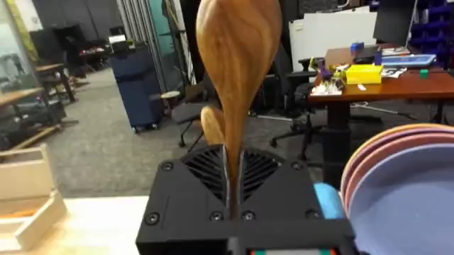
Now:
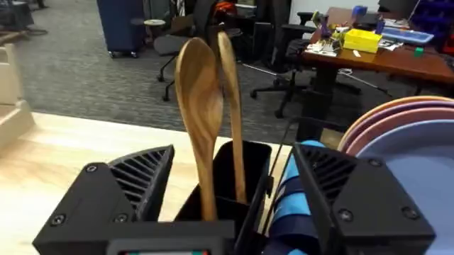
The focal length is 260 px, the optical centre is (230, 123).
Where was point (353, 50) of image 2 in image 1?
[358, 85]
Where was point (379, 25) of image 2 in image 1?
[377, 57]
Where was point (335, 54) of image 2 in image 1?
[340, 92]
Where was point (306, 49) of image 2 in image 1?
[311, 93]
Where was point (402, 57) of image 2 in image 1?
[409, 81]
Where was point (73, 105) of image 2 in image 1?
[104, 185]
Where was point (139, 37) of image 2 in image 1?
[158, 110]
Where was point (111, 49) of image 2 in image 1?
[134, 126]
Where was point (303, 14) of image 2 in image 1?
[303, 61]
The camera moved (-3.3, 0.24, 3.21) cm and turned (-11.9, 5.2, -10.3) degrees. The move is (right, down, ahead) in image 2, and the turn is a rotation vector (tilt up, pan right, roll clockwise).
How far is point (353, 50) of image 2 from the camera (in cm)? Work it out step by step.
Match in image 1: (358, 85)
Lens distortion: small
Corrected for the turn = (358, 85) rotated by (11.9, -5.2, 10.3) degrees = (344, 52)
Disparity in x = 344 - 353 = -9 px, too small to triangulate
Depth by eye ~ 134.8 cm
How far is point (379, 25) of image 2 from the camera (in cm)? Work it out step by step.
Match in image 1: (377, 57)
Lens distortion: small
Corrected for the turn = (377, 57) rotated by (11.9, -5.2, 10.3) degrees = (370, 27)
Disparity in x = 370 - 379 = -9 px, too small to triangulate
Depth by eye ~ 143.6 cm
